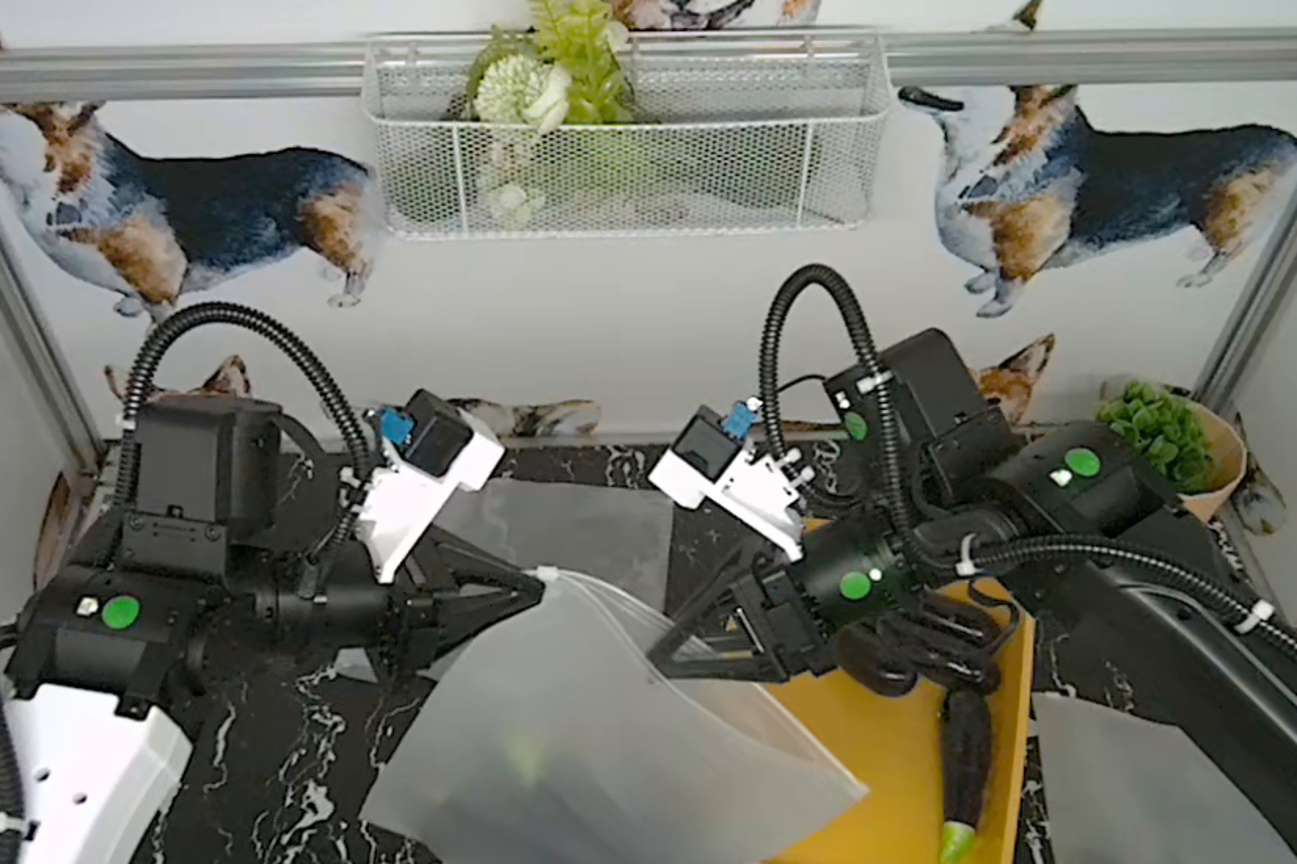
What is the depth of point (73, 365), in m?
1.204
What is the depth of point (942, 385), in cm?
58.2
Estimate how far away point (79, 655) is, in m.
0.482
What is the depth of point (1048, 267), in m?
1.138
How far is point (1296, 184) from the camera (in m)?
1.062
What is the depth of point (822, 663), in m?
0.605
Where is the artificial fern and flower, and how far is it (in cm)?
(569, 65), 83.3 cm
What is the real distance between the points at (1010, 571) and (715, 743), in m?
0.201
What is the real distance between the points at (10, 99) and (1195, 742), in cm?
99.5
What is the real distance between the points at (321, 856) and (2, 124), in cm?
67.0
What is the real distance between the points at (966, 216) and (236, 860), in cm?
85.9
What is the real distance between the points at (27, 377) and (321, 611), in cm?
73.8
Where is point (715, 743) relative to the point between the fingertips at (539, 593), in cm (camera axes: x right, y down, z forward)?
9.9, 8.4, -1.2
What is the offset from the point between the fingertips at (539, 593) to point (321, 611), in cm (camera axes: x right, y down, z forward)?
-10.4, 0.6, -8.6
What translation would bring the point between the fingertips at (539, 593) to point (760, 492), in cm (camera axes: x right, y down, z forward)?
12.1, -5.6, -3.4
